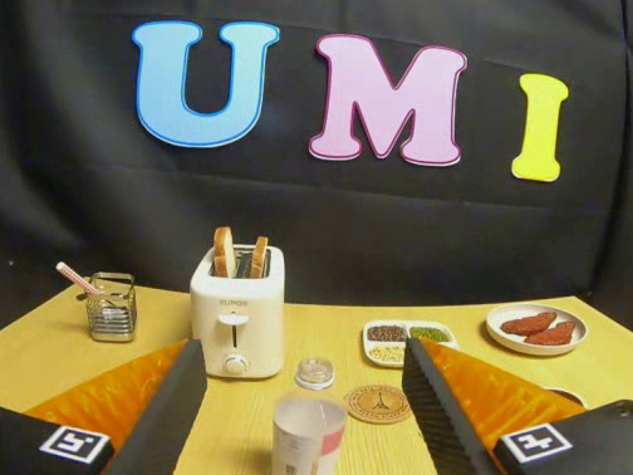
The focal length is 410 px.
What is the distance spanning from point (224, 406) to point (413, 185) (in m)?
0.64

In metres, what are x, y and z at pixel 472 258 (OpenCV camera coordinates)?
(0.375, 0.066, 0.945)

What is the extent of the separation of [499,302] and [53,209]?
110.2 cm

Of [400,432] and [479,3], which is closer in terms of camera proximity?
[400,432]

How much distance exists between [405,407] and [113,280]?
1.623 ft

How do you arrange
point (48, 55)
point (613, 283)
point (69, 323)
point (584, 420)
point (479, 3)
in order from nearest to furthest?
point (584, 420)
point (69, 323)
point (48, 55)
point (479, 3)
point (613, 283)

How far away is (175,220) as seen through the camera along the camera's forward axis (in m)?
0.82

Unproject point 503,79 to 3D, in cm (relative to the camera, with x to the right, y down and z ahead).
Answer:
(45.9, -42.2, 85.6)

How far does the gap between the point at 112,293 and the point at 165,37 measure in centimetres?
59.3

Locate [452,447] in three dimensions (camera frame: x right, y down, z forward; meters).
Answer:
(0.034, 0.064, 0.089)

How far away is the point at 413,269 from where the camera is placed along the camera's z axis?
924 millimetres

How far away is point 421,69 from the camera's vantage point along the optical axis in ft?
2.69

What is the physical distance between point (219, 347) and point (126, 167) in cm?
48.7

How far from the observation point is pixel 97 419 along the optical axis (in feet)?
0.29

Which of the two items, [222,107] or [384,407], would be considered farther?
[222,107]

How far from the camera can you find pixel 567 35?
856 millimetres

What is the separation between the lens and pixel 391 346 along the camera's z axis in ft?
2.12

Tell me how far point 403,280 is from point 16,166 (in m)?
0.93

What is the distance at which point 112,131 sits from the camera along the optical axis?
74.5 cm

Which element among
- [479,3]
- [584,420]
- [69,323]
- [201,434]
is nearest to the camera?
[584,420]

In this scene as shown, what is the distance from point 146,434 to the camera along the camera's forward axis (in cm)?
8.7

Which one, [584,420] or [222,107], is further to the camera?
[222,107]

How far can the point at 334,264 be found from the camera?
0.89 meters
